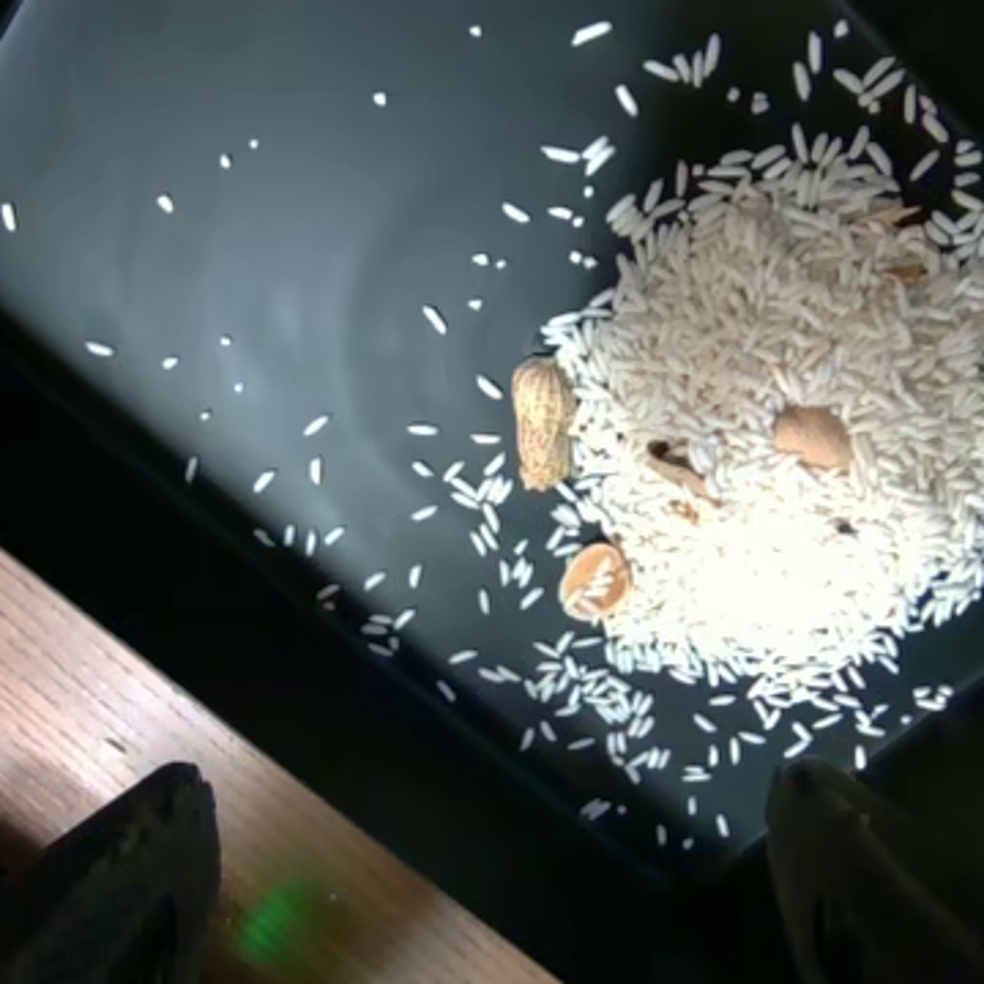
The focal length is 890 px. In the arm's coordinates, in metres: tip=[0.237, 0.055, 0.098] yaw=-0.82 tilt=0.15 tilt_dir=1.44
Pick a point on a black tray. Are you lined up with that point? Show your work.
Black tray: pixel (236, 220)
Going straight down, the gripper lands at: (529, 488)
Offset right in the image: about -0.062 m
Offset up in the image: about 0.055 m
Image right, in the arm's axes = (cos(yaw), sin(yaw)) = (cos(-0.82), sin(-0.82)) = (0.682, -0.731)
Image up, in the arm's axes = (-sin(yaw), cos(yaw)) = (0.731, 0.682)
Move = offset right * image right + offset up * image up = -0.062 * (0.682, -0.731) + 0.055 * (0.731, 0.682) = (-0.002, 0.083) m
New position = tip + move = (0.237, 0.055) + (-0.002, 0.083) = (0.235, 0.138) m
Distance to move = sqrt((-0.002)^2 + 0.083^2) = 0.083 m
Lined up (within 0.02 m)? 0.083 >= 0.02, so no
